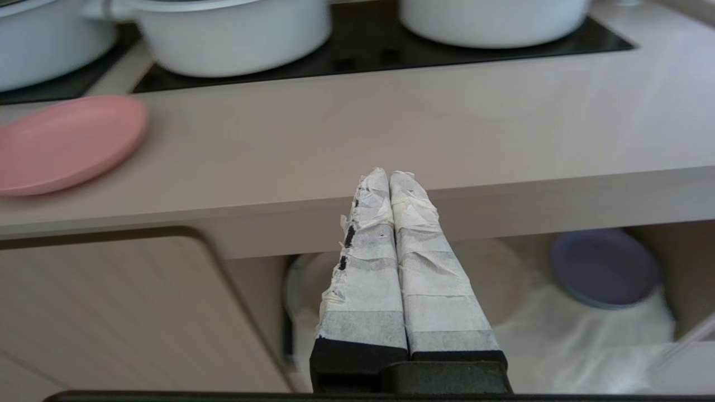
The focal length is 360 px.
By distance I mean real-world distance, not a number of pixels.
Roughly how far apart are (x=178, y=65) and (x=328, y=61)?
0.772 ft

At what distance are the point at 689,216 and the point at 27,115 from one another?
2.799 feet

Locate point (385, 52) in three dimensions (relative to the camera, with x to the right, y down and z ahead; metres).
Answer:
(0.045, -0.250, 0.592)

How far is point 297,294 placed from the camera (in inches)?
28.71

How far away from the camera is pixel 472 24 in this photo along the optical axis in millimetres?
546

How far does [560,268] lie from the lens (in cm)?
73.8

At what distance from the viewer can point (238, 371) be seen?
2.127 feet

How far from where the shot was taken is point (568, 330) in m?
0.690

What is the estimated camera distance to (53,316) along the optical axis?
493mm

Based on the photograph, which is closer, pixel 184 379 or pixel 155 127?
pixel 155 127

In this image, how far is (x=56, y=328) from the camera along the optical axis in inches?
20.29

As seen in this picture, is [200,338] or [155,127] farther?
[200,338]

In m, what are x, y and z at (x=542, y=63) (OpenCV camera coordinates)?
(0.278, -0.216, 0.545)

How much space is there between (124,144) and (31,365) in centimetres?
46.2

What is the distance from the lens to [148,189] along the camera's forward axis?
399 mm

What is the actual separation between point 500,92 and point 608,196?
0.194 meters

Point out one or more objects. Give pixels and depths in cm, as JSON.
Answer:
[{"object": "pink plate", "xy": [64, 142], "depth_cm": 47.3}]

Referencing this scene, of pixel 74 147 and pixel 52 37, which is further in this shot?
pixel 52 37
